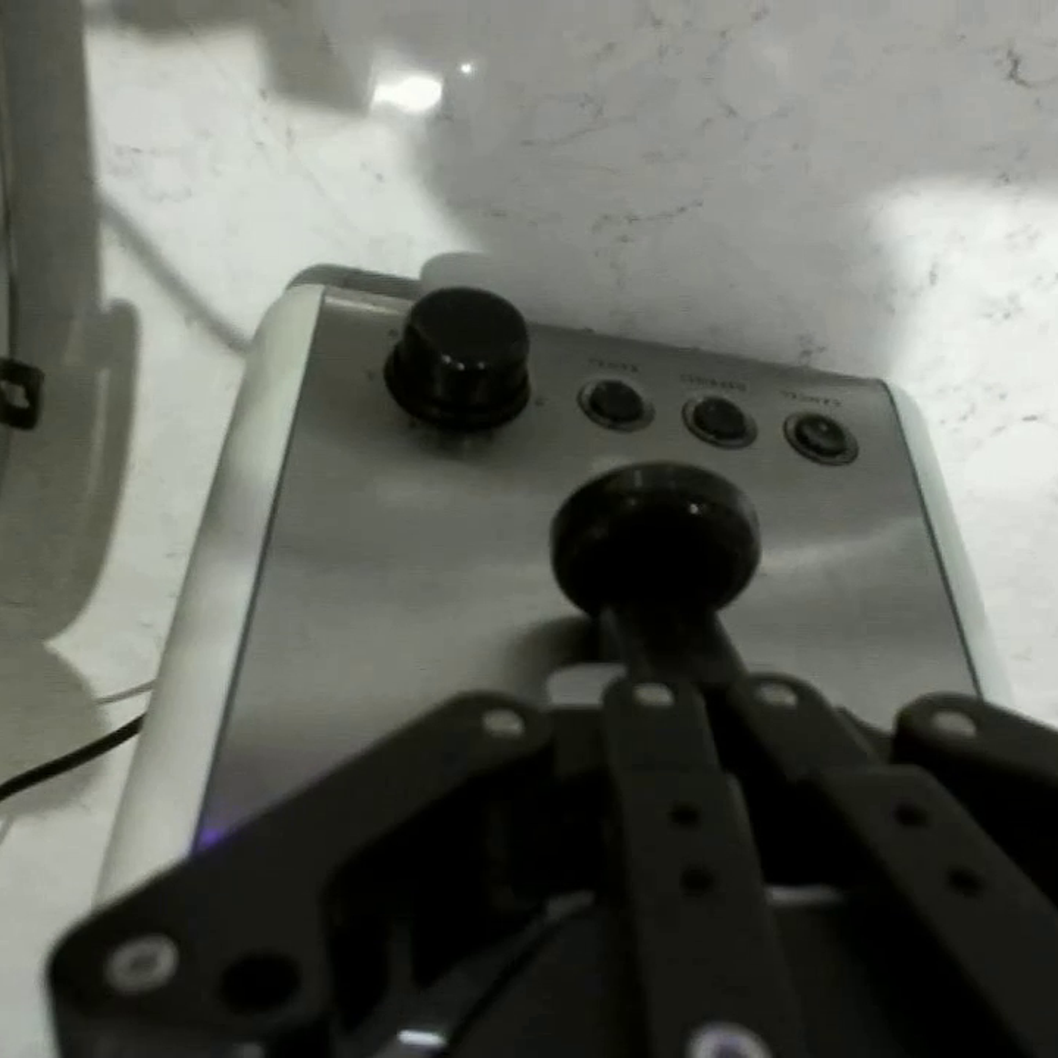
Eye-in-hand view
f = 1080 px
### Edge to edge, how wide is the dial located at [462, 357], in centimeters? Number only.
2.9

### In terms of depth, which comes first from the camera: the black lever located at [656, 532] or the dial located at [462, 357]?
black lever

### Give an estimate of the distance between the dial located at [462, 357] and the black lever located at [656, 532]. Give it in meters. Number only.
0.062

